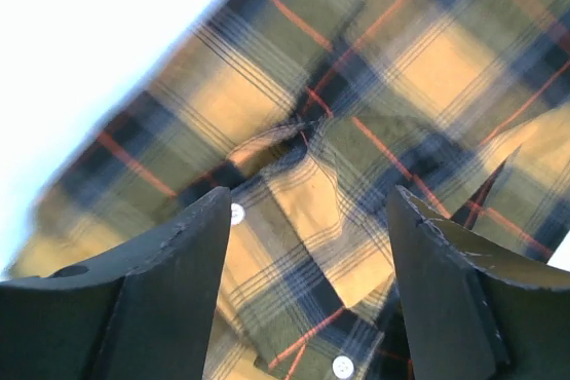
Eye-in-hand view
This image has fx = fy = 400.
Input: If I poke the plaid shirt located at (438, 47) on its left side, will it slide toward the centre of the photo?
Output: no
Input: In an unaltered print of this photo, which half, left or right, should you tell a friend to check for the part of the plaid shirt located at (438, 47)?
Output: right
